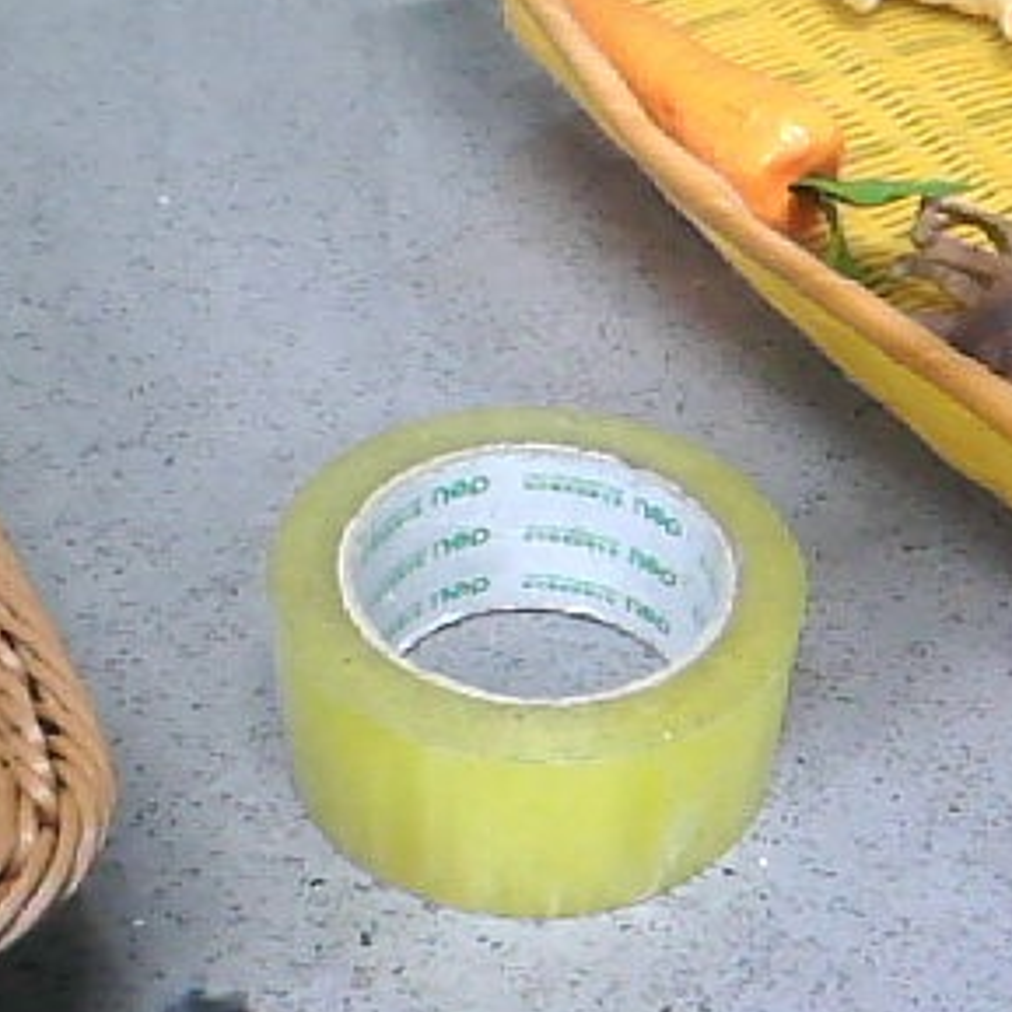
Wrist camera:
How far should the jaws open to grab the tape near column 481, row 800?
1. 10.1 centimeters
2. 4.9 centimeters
1.
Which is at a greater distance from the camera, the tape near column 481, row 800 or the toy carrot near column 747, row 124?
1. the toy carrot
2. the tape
1.
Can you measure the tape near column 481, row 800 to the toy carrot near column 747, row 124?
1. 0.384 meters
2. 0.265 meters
2.
